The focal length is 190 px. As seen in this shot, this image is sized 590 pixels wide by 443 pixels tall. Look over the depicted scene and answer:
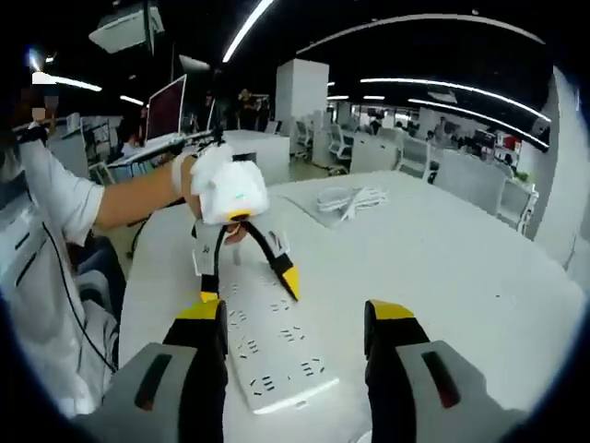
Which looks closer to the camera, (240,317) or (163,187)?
(240,317)

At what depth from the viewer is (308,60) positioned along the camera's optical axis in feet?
12.152

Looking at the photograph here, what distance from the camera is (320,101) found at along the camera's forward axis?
4053 mm

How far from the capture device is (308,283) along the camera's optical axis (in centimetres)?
29.3

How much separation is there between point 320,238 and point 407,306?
0.726ft

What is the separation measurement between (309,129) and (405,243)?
4184 mm

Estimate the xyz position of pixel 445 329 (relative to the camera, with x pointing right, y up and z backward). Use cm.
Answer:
(22.0, -16.2, -18.6)

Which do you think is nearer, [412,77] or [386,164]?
[386,164]

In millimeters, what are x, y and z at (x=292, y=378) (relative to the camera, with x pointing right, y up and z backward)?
(-3, -173, -159)

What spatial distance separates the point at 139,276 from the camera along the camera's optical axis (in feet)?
0.878

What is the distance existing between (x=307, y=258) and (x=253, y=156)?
187.8 centimetres

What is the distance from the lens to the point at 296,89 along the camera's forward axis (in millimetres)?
3869

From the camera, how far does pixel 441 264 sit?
314 millimetres

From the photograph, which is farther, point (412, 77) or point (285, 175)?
point (412, 77)

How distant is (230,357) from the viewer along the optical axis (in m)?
0.177

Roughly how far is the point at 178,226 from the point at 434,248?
2.025ft

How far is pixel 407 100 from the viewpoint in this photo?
362.3cm
